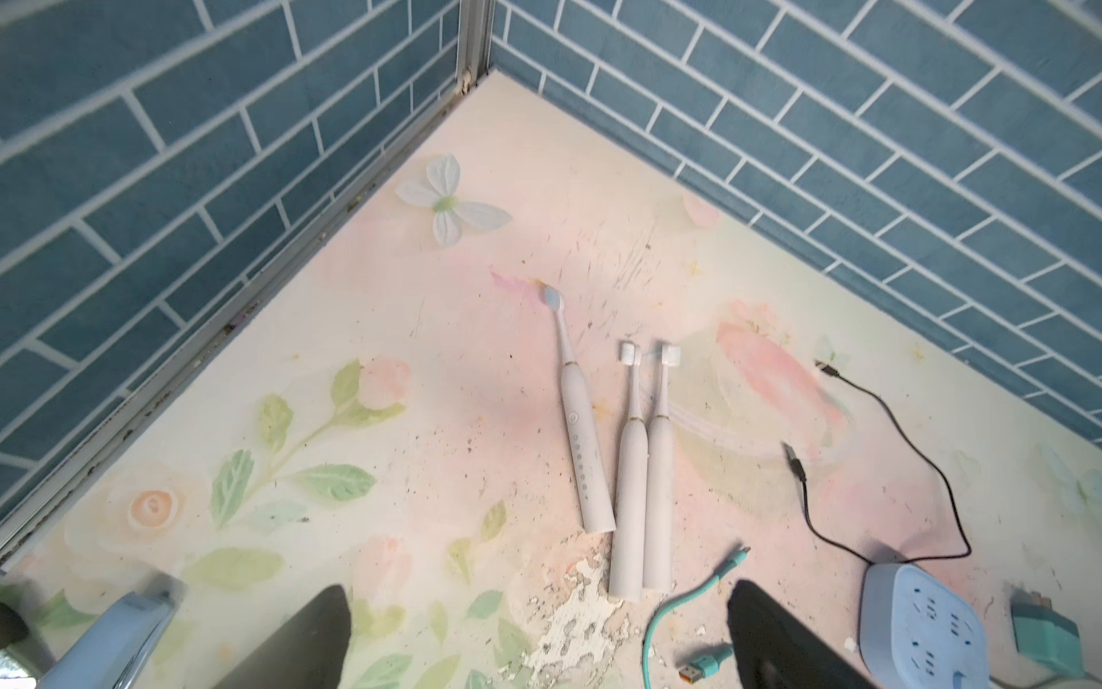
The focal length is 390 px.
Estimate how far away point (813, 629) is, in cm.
33.4
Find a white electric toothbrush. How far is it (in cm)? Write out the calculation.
Pixel: (660, 467)
Endpoints: (657, 590), (666, 344)
Apparent size = √((666 − 657)² + (590 − 344)²) = 246 px
Real size ≈ 21.2 cm
Distance = focal length × real size ÷ apparent size = 390 × 21.2 ÷ 246 = 33.6 cm
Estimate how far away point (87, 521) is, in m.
0.242
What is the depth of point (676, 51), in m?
0.419
